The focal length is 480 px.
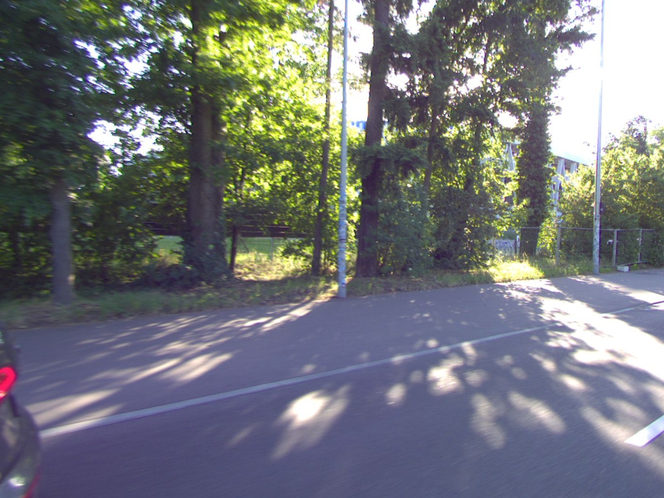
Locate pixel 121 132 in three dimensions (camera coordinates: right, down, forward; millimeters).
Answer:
(-5590, -3019, 13148)

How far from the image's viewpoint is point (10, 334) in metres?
7.84

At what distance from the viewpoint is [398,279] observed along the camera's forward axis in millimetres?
14392

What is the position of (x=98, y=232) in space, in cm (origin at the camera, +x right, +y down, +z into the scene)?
(-572, -39, 1218)

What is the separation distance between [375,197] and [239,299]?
5.21 metres

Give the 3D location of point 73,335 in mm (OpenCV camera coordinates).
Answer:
(-3966, 1269, 7682)

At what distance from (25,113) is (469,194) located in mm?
14012

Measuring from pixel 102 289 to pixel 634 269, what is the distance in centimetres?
2241

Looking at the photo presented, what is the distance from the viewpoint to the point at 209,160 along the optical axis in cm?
1210

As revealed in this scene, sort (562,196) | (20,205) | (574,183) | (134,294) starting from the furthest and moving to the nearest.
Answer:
(562,196) > (574,183) > (134,294) > (20,205)

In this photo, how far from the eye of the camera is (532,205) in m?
24.1

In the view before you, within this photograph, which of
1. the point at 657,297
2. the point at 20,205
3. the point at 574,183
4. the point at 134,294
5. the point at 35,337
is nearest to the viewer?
the point at 35,337

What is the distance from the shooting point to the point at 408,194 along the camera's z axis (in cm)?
1506

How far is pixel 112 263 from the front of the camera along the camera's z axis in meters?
14.5

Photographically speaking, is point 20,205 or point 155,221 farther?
point 155,221

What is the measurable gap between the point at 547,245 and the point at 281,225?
15691 mm

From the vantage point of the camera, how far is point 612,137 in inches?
2670

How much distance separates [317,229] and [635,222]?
18083 mm

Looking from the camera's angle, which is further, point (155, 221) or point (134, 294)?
point (155, 221)

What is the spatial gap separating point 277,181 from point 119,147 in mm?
4706

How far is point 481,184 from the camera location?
1745 centimetres

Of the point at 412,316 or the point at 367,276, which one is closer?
the point at 412,316

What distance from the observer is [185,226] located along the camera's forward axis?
40.1 feet
